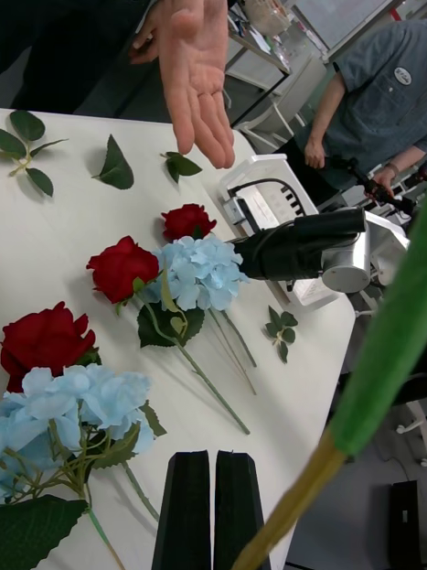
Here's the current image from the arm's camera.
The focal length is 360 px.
[INFO] measured depth of the spot at pixel <42, 481>: 30cm
[INFO] depth reading for the spot at pixel <50, 273>: 42cm
[INFO] Distance (the spot at pixel <310, 3>, the spot at pixel <368, 103>): 270cm
[INFO] the spot at pixel <69, 132> vs the spot at pixel <238, 92> farther: The spot at pixel <238, 92>
[INFO] the spot at pixel <164, 259> distance to camera: 50cm
[INFO] camera range to the spot at pixel <310, 3>: 328cm
[INFO] direct distance the spot at pixel <42, 481>–the spot at pixel <238, 92>: 424cm
[INFO] camera range to the spot at pixel <368, 103>: 138cm
